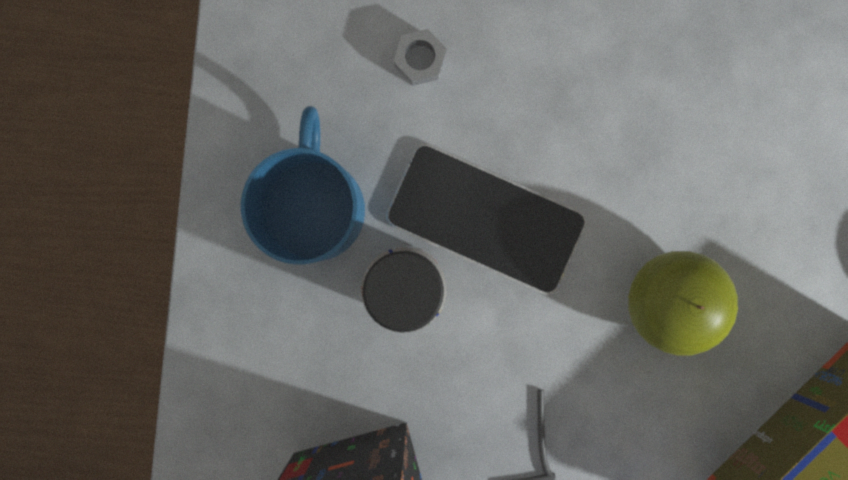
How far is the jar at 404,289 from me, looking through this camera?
Depth: 54 cm.

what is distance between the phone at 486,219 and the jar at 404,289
I'd say 15 cm.

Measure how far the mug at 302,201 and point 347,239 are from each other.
I get 9 cm.

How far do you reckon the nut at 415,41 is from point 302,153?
My estimate is 14 cm.

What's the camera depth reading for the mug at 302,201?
It's roughly 67 cm from the lens.

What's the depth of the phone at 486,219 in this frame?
Estimated at 66 cm.

